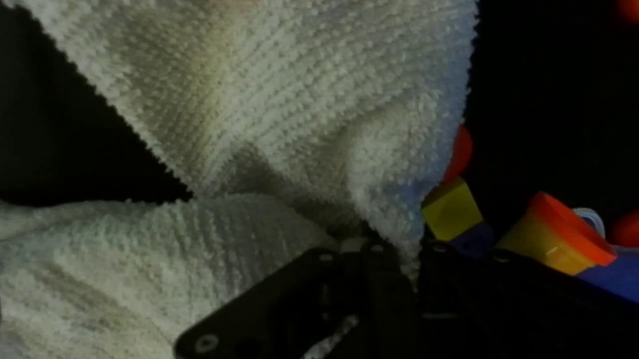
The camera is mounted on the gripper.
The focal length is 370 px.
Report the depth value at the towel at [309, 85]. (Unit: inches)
4.9 in.
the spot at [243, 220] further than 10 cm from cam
Yes.
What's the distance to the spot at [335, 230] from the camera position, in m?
0.154 m.
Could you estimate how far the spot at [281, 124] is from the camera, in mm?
132 mm.
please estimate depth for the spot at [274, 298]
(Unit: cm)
9.8 cm.
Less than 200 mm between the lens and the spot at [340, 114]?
Yes.
